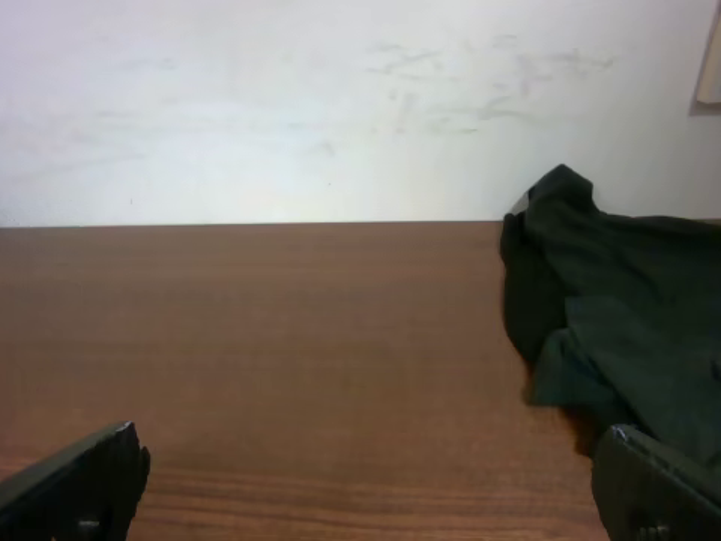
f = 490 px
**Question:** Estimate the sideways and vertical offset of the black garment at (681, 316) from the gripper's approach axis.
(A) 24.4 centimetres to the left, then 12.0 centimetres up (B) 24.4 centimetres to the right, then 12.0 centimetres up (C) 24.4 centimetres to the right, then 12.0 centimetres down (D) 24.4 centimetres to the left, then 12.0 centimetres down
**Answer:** C

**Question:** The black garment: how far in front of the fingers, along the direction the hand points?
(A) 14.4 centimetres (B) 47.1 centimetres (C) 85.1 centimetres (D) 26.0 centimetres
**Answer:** D

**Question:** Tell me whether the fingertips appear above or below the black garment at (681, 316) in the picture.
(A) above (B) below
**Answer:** B

